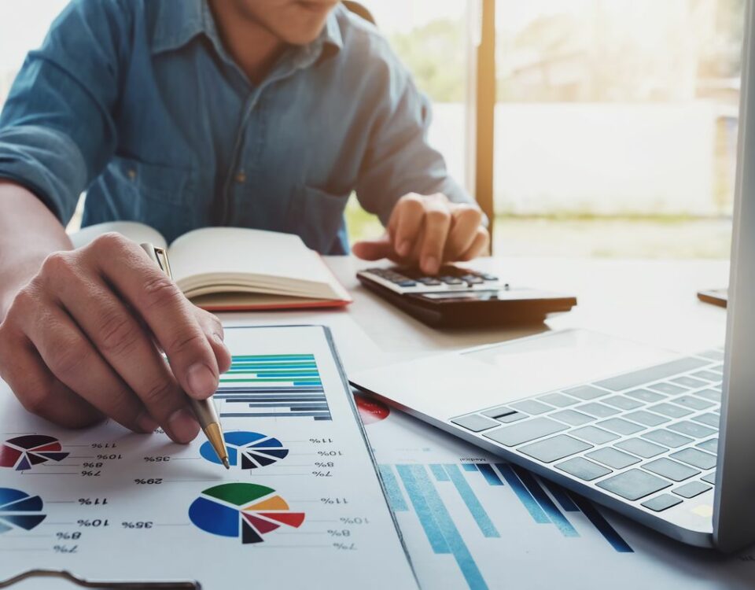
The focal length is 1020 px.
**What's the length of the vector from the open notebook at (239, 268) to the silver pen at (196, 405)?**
29 cm

